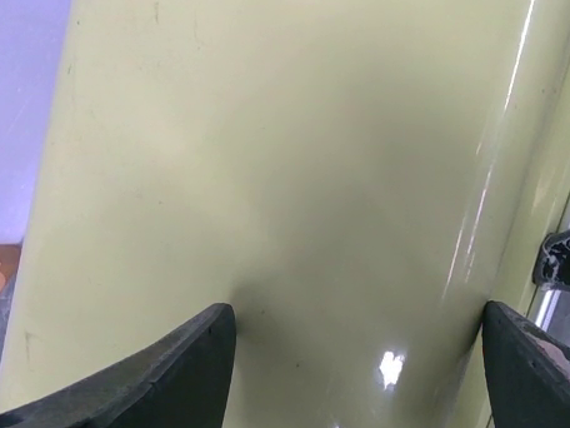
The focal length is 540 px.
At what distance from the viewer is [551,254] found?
5.58 inches

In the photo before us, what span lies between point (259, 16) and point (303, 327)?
83 mm

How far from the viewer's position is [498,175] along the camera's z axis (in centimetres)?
12.6

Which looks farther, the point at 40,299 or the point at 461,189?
the point at 40,299

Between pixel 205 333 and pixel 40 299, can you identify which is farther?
pixel 40 299

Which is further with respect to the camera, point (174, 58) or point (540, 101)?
point (174, 58)

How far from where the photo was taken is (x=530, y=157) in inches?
5.18

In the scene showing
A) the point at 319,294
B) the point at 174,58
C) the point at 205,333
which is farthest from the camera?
the point at 174,58

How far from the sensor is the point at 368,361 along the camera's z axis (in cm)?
13.5

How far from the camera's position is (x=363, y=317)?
5.34 inches

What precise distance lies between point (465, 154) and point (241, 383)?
0.284 feet

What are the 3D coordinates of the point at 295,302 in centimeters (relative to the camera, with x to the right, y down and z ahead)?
(0.3, 2.3, 14.4)

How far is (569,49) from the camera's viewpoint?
0.129 m

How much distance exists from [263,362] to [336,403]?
0.077ft

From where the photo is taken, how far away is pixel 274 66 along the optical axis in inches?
5.79

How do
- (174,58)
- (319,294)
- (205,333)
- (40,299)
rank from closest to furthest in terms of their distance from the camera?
(205,333) < (319,294) < (174,58) < (40,299)

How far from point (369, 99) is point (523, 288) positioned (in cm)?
6.8

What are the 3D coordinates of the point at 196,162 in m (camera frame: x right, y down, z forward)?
(-0.024, -0.014, 0.158)

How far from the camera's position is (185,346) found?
110 millimetres

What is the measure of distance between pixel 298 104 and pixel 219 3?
37 millimetres

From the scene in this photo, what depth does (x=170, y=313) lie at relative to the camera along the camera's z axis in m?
0.163

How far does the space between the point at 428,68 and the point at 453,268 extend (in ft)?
0.160

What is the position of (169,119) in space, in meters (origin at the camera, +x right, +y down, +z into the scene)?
(-0.032, -0.027, 0.162)
